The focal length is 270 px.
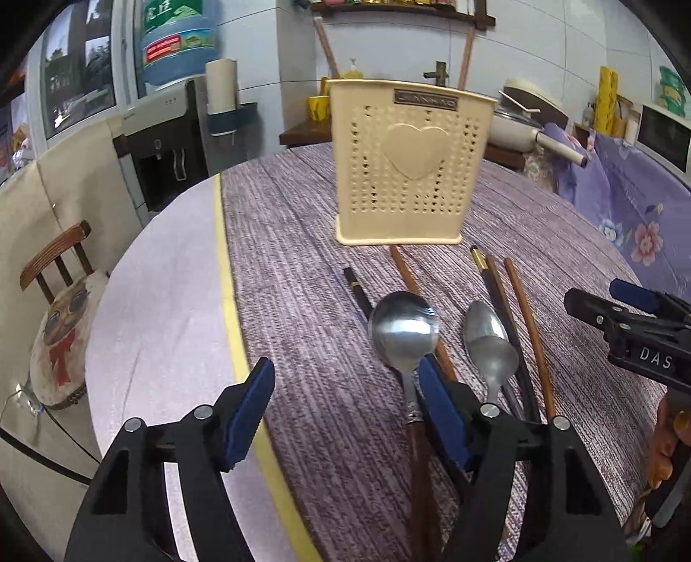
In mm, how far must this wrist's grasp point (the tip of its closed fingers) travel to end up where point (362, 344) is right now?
46

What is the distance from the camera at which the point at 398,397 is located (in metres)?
0.146

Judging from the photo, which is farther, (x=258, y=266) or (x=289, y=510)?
(x=258, y=266)

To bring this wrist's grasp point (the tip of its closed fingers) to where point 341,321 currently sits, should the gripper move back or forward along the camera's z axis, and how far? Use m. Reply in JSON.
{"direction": "forward", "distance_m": 0.058}

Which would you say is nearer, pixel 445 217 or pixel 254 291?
pixel 254 291

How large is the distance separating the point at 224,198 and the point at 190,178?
0.471 meters

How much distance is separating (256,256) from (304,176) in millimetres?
212

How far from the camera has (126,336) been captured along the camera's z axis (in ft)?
0.567

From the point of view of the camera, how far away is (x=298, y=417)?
0.138 meters

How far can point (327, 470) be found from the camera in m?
0.116

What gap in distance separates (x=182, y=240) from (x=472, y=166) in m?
0.322

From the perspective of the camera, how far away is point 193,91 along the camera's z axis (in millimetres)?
464

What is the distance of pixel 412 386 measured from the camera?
149 mm

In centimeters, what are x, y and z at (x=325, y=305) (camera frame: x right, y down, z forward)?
(-1.6, 1.1, 20.0)

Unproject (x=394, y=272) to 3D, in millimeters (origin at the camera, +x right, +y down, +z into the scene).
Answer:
(42, -16, 227)

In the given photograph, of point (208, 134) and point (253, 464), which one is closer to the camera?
point (253, 464)

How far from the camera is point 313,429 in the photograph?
133 mm

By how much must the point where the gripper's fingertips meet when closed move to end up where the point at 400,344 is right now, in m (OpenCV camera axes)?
(0.032, -0.003, 0.019)

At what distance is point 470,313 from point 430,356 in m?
0.083

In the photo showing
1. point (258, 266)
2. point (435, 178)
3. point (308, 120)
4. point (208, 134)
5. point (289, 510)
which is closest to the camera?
point (289, 510)

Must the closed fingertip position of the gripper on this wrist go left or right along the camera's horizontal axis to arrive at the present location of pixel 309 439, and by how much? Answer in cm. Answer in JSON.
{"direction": "left", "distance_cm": 2.0}

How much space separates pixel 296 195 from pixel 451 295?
24.6 cm

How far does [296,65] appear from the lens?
0.705m

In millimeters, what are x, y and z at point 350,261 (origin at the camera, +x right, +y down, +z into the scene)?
(4, -26, 237)

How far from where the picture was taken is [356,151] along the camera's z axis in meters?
0.189

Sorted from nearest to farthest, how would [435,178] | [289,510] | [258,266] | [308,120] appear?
[289,510], [435,178], [258,266], [308,120]

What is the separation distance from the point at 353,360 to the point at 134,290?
0.236 meters
